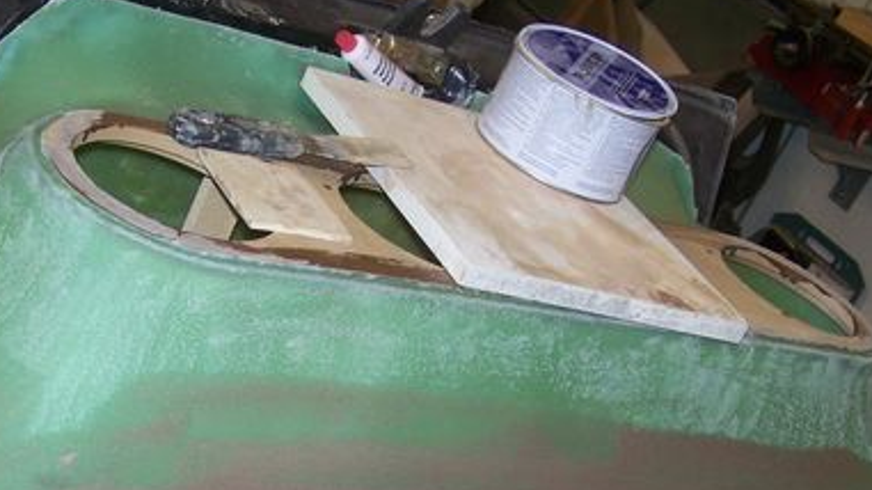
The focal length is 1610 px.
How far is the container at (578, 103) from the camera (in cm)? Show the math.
Opposite edges: (499, 75), (647, 149)
True span ~ 13.8 cm
Apparent span = sqrt((647 - 499)**2 + (149 - 75)**2) = 165 px
Distance = focal length * true span / apparent span = 1610 * 13.8 / 165 = 134.7 cm
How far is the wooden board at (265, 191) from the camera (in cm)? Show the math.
Opposite edges: (197, 153), (351, 242)
True span ~ 12.0 cm
Apparent span = sqrt((351 - 197)**2 + (242 - 153)**2) = 178 px
Distance = focal length * true span / apparent span = 1610 * 12.0 / 178 = 108.5 cm
